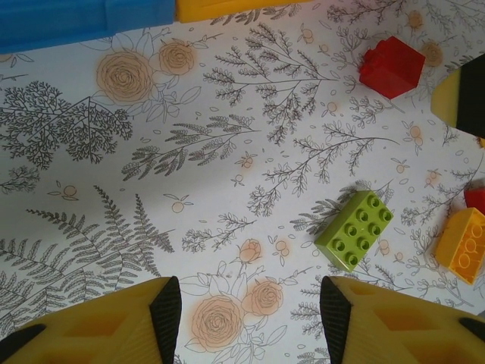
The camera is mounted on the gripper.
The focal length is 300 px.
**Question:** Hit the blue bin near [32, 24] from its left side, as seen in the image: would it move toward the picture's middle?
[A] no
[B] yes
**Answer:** [B] yes

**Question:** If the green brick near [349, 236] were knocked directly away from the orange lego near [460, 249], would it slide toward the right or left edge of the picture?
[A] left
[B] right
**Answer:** [A] left

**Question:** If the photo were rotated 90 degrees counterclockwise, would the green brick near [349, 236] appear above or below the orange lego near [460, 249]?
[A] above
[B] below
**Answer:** [B] below

